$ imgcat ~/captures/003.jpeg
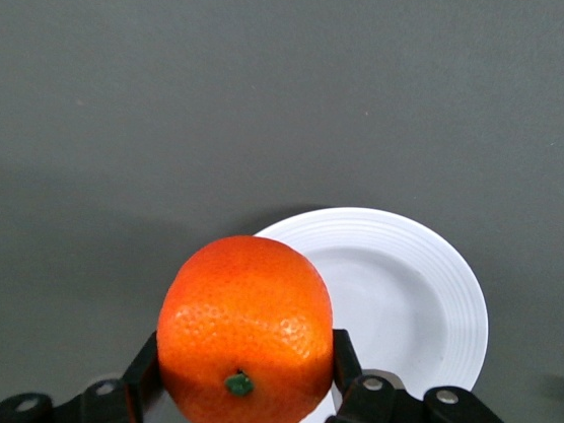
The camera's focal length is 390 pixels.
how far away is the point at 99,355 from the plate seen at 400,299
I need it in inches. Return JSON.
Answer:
{"answer_in": 9.7}
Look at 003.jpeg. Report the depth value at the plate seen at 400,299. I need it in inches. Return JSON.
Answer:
{"answer_in": 11.9}
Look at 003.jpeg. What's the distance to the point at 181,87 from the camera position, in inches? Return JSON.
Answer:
{"answer_in": 10.6}
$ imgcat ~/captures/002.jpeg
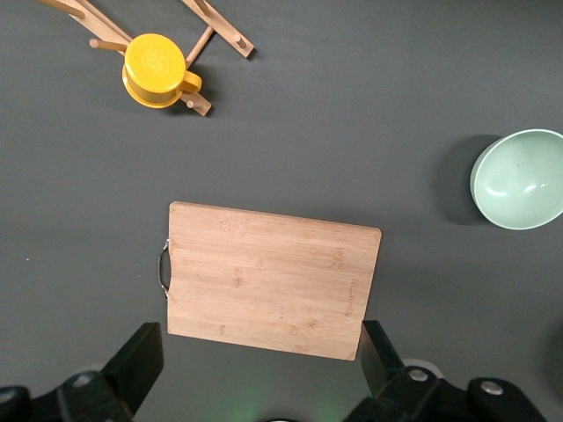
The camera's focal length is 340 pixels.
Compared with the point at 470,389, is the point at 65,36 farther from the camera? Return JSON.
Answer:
{"answer": true}
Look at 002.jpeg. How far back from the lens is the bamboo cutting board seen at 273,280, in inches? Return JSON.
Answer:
{"answer_in": 21.8}
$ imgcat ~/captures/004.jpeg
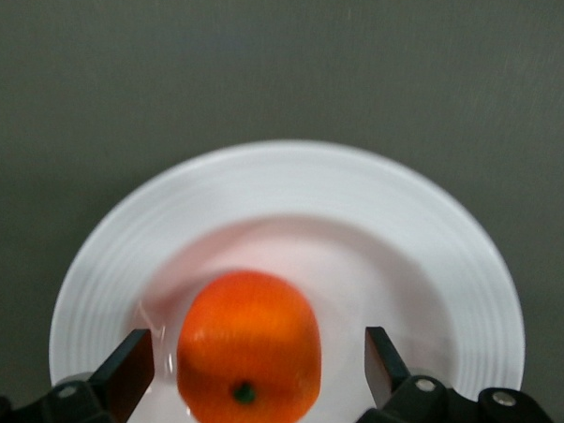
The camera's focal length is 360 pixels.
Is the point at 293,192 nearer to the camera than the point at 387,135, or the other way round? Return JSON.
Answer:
{"answer": "point at 293,192"}
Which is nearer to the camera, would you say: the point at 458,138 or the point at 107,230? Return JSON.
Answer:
{"answer": "point at 107,230"}
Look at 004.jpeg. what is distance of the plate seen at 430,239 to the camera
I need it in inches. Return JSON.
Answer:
{"answer_in": 6.3}
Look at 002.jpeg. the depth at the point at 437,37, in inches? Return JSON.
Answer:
{"answer_in": 17.9}
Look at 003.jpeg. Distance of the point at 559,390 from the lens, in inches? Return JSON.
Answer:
{"answer_in": 13.7}
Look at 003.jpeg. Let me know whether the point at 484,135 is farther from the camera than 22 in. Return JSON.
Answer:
{"answer": false}
